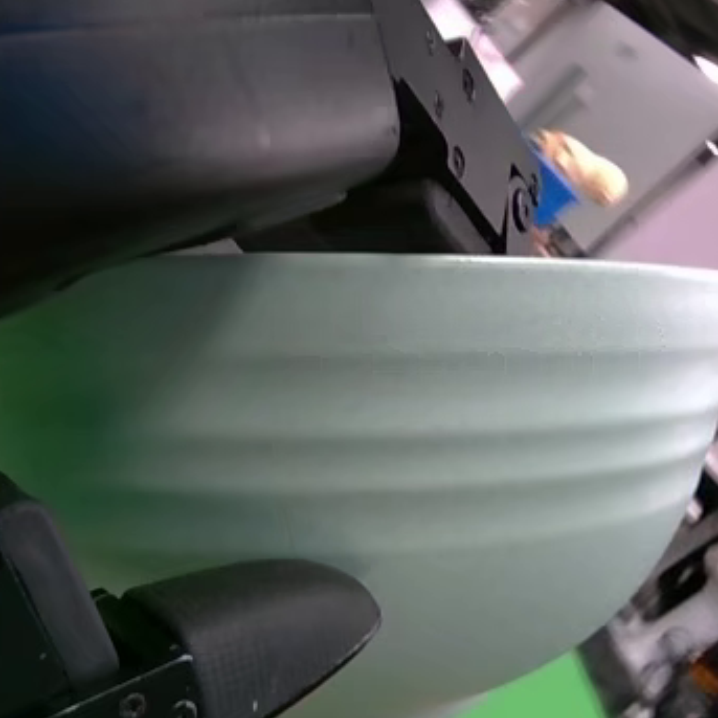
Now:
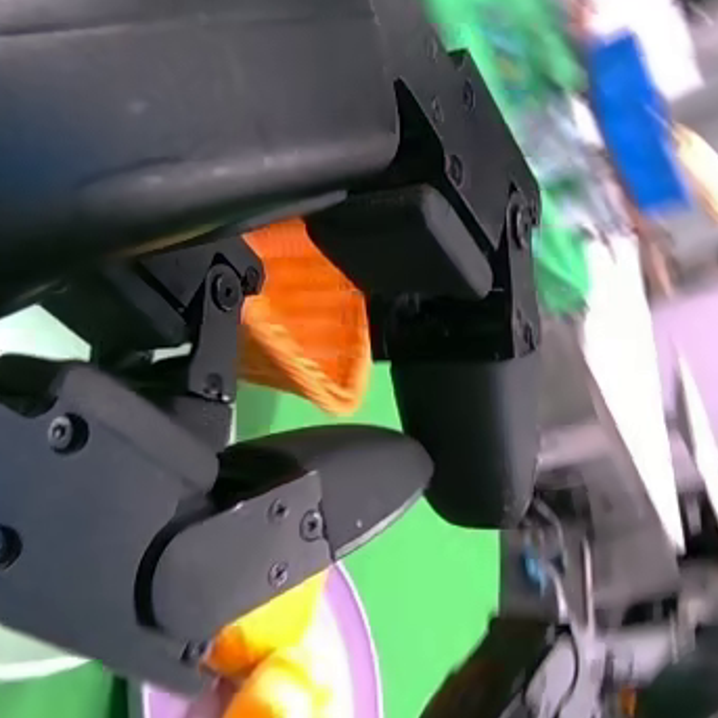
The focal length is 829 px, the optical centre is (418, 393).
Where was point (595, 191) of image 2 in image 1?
hidden
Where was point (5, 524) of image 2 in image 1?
on the gripper
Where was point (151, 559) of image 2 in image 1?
on the gripper
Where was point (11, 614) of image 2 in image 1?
on the gripper
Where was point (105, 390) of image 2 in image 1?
on the gripper
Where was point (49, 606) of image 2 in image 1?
on the gripper
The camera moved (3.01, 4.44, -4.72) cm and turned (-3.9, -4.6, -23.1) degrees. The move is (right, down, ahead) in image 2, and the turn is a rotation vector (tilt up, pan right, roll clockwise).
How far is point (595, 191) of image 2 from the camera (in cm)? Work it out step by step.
Match in image 1: hidden, so can't triangulate
Depth by eye ~ 107.8 cm
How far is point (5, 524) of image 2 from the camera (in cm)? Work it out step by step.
Match in image 1: it moves with the camera, so can't triangulate
Depth by eye ~ 7.2 cm
